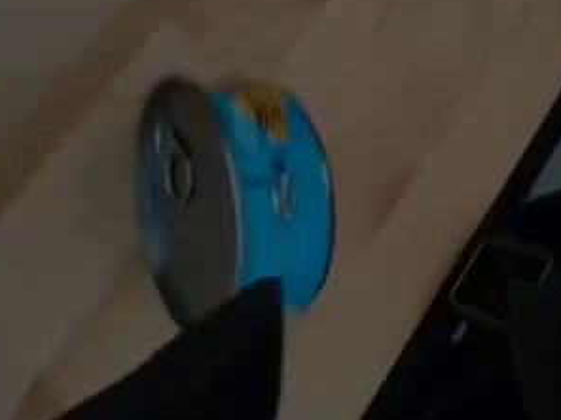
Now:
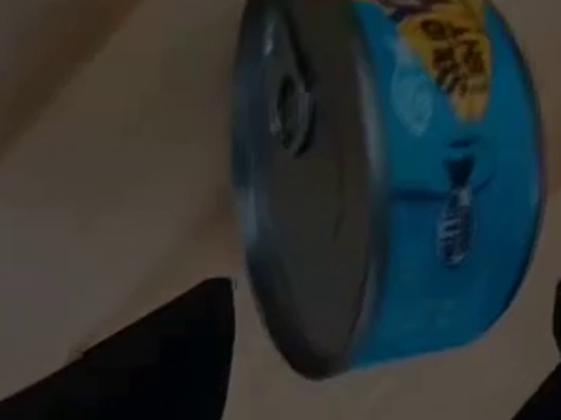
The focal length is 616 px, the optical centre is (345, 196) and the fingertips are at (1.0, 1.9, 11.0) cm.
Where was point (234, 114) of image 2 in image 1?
[138, 188]
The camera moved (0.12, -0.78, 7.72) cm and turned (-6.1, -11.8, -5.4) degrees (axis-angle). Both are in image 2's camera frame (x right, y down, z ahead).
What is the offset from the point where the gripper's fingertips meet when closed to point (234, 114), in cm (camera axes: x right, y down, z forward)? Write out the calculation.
Same point in image 1: (138, 188)
Lens distortion: small
Corrected for the turn = (138, 188) rotated by (6.1, 11.8, 5.4) degrees = (275, 111)
Parallax in x = 275 - 234 = 41 px
Pixels from centre = 275 - 345 = -70 px
Depth = (focal length · move right - pixels from centre · move ahead) / parallax = (616 · 0.12 - (-70) · 7.72) / 41 = (73.92 - (-540.4)) / 41 = 614.32 / 41 = 15.0 cm
Right of the camera = (x - centre x) · depth / focal length = (234 - 345) · 15.0 / 616 = -2.7 cm
Down from the camera = (y - centre y) · depth / focal length = (114 - 196) · 15.0 / 616 = -2.0 cm
Offset = (right, down, depth) - fingertips = (-2.7, -2.0, 15.0) - (1.0, 1.9, 11.0) = (-3.7, -3.9, 4.0) cm
Between the fingers? no
